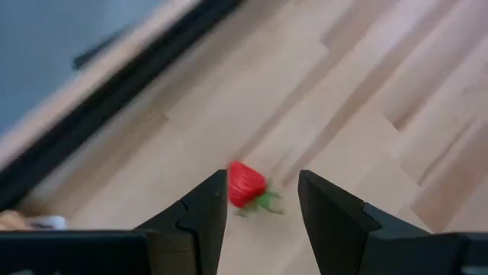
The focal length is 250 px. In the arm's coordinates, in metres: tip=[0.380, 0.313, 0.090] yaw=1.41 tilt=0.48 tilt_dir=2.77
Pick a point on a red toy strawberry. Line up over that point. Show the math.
Red toy strawberry: at (249, 194)
Where the gripper would land: (247, 177)
Offset right in the image ≈ 0.002 m
Offset up in the image ≈ -0.014 m
Image right, in the arm's axes = (cos(yaw), sin(yaw)) = (cos(1.41), sin(1.41)) = (0.160, 0.987)
Image up, in the arm's axes = (-sin(yaw), cos(yaw)) = (-0.987, 0.160)
Move = offset right · image right + offset up · image up = 0.002 · (0.160, 0.987) + (-0.014) · (-0.987, 0.160) = (0.014, 0.000) m
New position = tip + move = (0.380, 0.313) + (0.014, 0.000) = (0.394, 0.313) m
Length of the move = √(0.014² + 0.000²) = 0.014 m
Lined up before moving (within 0.02 m)? 0.014 < 0.02, so yes
